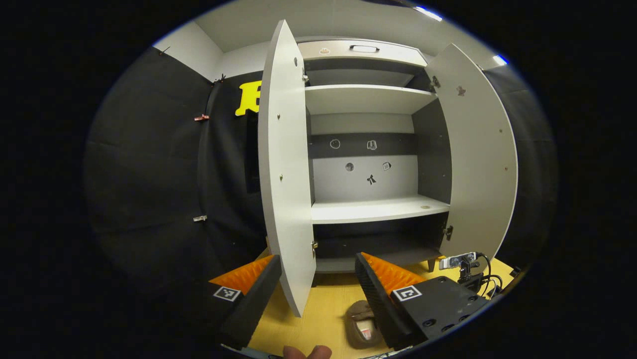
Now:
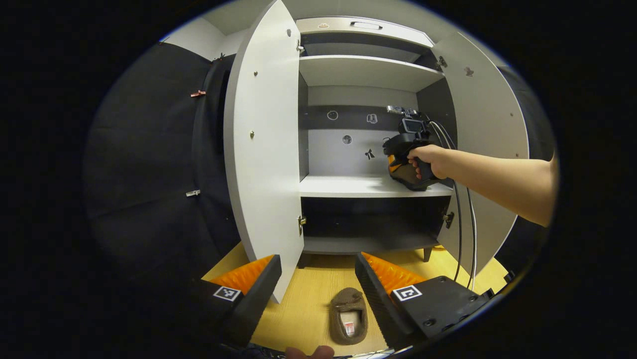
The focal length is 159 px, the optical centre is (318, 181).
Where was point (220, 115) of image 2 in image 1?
[225, 141]
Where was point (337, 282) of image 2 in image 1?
[349, 297]
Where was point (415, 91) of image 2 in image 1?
[411, 113]
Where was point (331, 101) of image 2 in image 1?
[332, 130]
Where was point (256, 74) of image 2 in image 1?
[278, 116]
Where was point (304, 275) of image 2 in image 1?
[318, 293]
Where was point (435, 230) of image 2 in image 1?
[436, 243]
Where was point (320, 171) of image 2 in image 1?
[326, 199]
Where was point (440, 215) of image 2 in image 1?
[440, 229]
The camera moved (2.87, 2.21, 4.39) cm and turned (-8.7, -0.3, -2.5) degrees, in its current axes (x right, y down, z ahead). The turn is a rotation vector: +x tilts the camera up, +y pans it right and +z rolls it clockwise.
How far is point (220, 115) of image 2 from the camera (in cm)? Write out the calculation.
Match in image 1: (225, 141)
Lens distortion: too large to triangulate
Estimated depth ≈ 79.1 cm
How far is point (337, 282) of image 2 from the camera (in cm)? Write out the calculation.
Match in image 1: (349, 297)
Lens distortion: too large to triangulate
Estimated depth ≈ 40.9 cm
